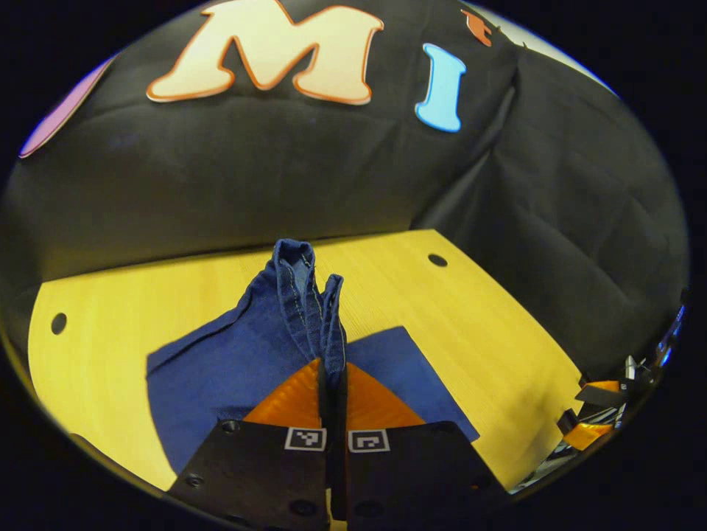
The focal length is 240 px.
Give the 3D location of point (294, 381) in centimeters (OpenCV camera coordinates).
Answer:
(-3.1, 7.1, 10.9)

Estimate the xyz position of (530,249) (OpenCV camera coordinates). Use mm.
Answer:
(571, -60, 601)

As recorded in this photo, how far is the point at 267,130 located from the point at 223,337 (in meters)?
0.313

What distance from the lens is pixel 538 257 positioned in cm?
57.9

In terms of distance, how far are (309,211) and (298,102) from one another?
21.7cm

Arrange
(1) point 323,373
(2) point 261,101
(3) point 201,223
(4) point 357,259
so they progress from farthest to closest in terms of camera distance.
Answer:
(4) point 357,259 → (3) point 201,223 → (2) point 261,101 → (1) point 323,373

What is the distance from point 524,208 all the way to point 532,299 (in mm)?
332

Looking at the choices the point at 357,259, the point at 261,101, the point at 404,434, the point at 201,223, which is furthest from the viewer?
the point at 357,259

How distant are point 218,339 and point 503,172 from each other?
0.874 m

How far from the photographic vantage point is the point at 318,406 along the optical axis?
3.46 inches

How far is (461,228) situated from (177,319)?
32.81 inches

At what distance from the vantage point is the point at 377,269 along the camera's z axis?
44.6 centimetres

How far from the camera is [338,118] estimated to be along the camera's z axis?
30.0 centimetres

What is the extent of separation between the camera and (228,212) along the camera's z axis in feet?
1.066

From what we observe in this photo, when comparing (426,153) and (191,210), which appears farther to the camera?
(426,153)

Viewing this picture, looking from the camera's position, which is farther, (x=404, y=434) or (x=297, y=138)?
(x=297, y=138)

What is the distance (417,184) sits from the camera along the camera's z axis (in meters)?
0.519

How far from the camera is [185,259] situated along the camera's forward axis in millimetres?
353

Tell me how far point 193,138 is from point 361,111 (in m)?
0.260

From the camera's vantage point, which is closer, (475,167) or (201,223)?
(201,223)

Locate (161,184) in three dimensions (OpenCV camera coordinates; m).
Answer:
(-0.260, -0.130, 0.225)

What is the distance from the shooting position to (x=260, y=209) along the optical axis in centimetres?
35.3

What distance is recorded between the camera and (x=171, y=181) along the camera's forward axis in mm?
231
